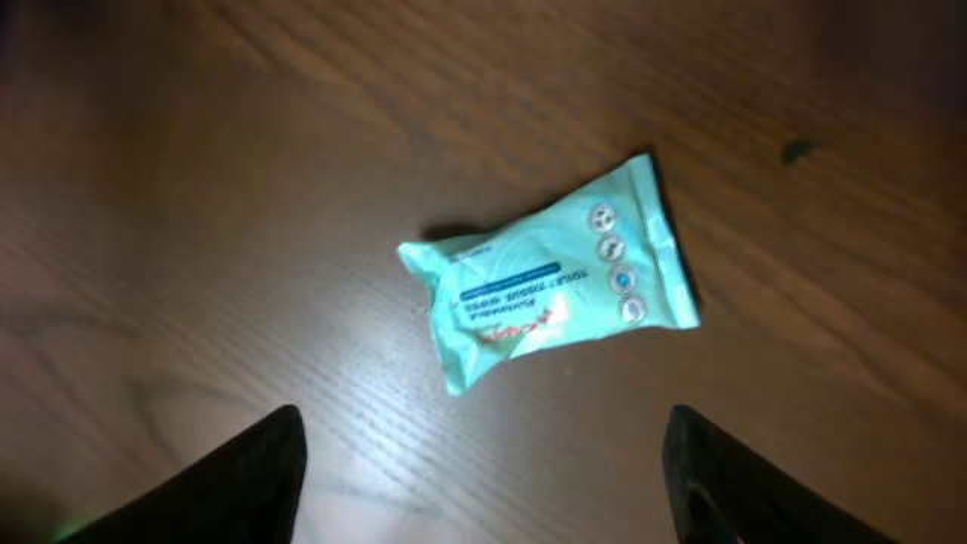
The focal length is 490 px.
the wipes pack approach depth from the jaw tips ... 142 millimeters
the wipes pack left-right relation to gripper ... right
